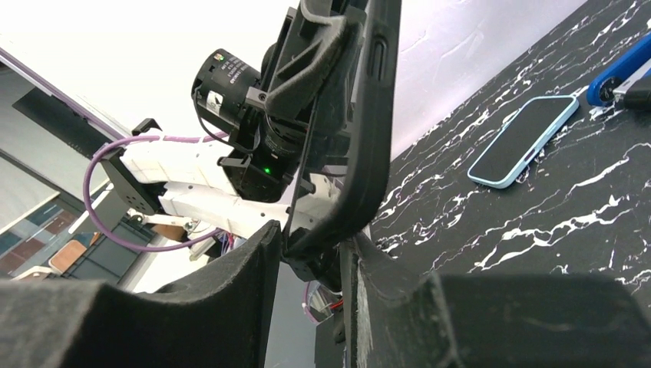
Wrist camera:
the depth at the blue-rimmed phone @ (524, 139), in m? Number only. 0.429
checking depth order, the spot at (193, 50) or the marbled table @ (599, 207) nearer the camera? marbled table @ (599, 207)
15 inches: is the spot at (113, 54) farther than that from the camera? Yes
